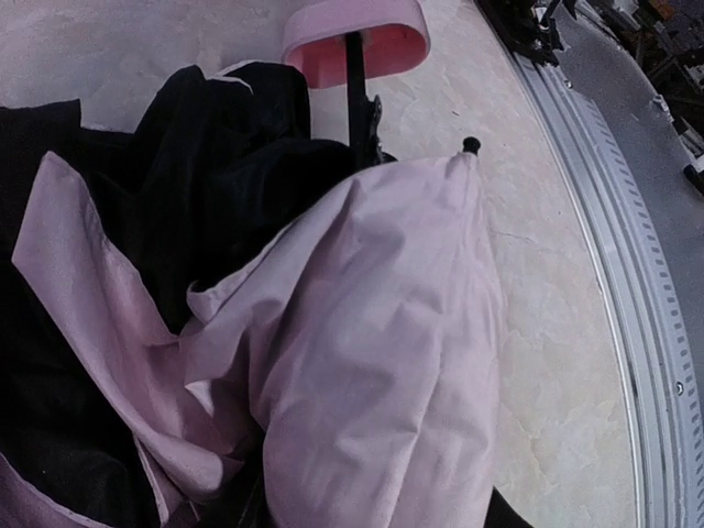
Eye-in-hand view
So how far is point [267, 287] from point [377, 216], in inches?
Around 1.1 in.
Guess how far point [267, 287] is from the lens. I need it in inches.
It's about 3.1 in away.
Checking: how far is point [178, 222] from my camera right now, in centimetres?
It's about 9.2 cm away.
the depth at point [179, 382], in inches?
Roughly 3.5 in.
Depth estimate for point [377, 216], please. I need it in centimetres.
Looks like 7.8 cm.
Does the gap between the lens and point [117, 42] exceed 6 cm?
Yes
